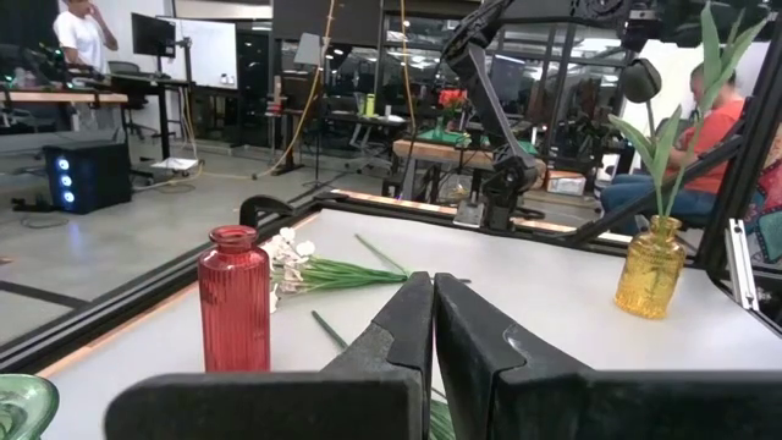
Input: To slide the red vase at [235, 263] away from the green vase at [28, 391], which way should I push it, right or left, from the camera's view?
(A) right (B) left
Output: (A) right
Input: If the green vase at [28, 391] were pushed farther away from the gripper in the camera view, which side of the gripper would it end up on, left or right?
(A) right (B) left
Output: (B) left
Input: For a loop over y counting down from height-1 in top-left-origin pixel coordinates, which is reached first, the red vase at [235, 263] or the green vase at [28, 391]?
(A) the green vase (B) the red vase
Output: (A) the green vase
